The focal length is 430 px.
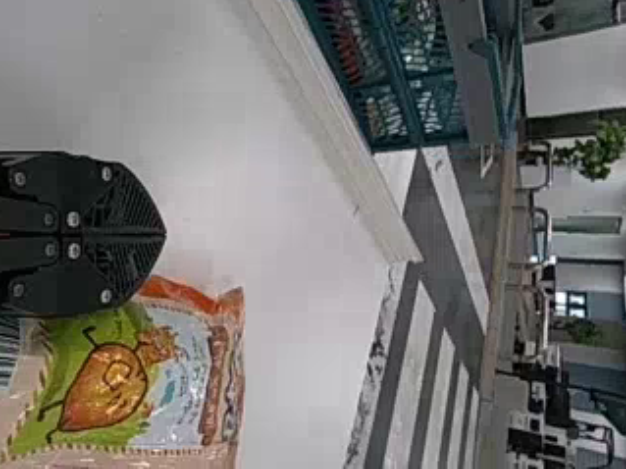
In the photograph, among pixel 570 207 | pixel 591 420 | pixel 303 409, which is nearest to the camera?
pixel 303 409

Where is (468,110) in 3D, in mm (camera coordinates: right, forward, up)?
(152, 427, 122)

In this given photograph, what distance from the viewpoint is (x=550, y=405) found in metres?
8.411

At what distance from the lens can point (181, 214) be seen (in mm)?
277

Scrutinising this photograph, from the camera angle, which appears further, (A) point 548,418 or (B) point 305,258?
(A) point 548,418

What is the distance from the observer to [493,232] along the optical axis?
257.94 inches

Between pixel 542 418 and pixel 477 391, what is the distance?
3.311 meters

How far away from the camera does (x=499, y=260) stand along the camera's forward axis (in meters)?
6.573

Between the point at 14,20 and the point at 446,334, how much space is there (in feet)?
13.964

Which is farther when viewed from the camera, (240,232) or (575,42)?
(575,42)

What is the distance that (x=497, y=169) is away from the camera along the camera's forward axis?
271.10 inches

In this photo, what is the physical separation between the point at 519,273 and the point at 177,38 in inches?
299.08

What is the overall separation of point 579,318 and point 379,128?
1464.2cm

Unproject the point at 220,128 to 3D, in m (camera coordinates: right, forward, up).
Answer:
(-0.068, 0.309, 0.078)

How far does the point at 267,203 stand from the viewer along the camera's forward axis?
1.178 ft

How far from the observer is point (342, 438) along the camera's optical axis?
1.589ft

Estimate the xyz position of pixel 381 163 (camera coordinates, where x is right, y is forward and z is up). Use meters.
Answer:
(0.089, 0.567, 0.093)

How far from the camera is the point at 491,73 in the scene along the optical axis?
392mm

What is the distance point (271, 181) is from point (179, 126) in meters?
0.106

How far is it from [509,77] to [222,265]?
0.393 metres

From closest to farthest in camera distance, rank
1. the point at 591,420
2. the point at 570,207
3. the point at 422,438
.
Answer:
the point at 422,438 → the point at 591,420 → the point at 570,207

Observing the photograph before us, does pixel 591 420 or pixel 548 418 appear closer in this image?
pixel 548 418

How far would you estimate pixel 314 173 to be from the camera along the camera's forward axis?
424mm
